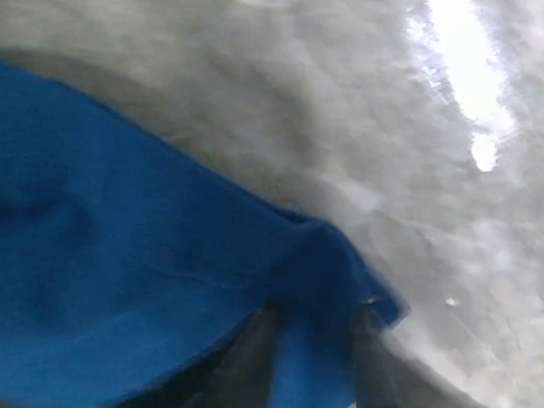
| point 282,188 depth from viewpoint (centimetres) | 14 |
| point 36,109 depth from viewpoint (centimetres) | 13 |
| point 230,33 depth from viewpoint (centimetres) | 13 |
